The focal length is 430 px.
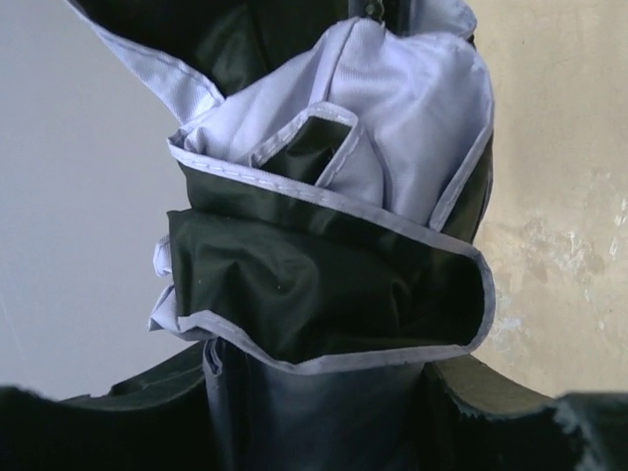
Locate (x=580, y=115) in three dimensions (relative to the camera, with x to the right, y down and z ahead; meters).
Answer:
(0.165, -0.074, 0.247)

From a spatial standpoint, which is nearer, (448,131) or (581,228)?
(448,131)

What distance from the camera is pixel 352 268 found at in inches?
2.81

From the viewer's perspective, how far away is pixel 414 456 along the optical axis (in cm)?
9.5

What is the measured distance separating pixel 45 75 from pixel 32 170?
9.1cm

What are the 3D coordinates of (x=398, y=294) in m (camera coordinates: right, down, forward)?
(0.015, 0.010, 0.074)

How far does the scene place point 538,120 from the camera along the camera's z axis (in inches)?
10.44

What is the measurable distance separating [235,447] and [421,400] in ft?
0.14

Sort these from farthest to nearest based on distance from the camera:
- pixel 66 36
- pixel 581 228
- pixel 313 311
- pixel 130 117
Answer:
1. pixel 130 117
2. pixel 66 36
3. pixel 581 228
4. pixel 313 311

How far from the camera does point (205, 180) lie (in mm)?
76

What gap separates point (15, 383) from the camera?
1.426 ft

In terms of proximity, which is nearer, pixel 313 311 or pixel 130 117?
pixel 313 311

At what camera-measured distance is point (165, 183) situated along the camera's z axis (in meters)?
0.52

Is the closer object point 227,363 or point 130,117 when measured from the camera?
point 227,363

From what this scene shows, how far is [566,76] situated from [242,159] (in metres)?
0.25

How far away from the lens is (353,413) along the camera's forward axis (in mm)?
82

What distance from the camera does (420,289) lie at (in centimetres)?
7.8

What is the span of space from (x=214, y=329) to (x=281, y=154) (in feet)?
0.10

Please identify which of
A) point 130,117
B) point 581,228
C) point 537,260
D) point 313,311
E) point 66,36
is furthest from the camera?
point 130,117

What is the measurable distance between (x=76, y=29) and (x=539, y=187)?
454mm

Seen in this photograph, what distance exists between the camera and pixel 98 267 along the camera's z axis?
477mm

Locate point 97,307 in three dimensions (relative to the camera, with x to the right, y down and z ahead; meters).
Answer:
(-0.228, 0.077, 0.481)
